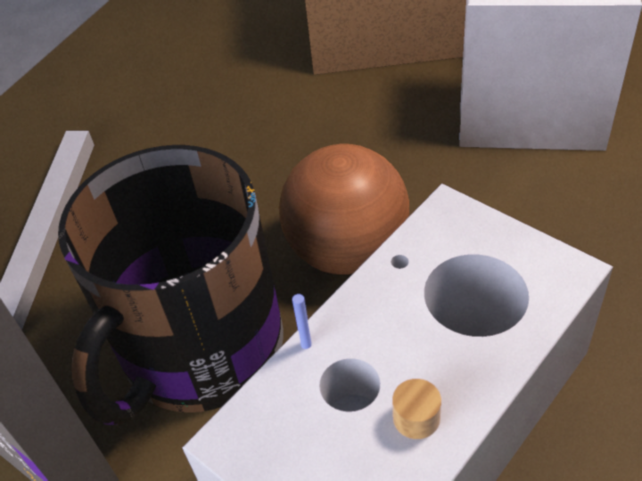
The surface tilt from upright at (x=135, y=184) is 0°.
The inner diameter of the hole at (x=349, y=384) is 0.9 inches.
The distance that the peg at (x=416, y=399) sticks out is 0.5 inches.
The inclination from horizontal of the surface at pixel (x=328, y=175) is 16°.
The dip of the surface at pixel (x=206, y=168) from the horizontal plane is 90°.
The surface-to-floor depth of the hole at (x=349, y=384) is 1.1 inches.
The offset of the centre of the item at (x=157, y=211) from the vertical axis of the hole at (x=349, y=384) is 4.1 inches.
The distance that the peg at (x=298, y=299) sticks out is 1.2 inches.
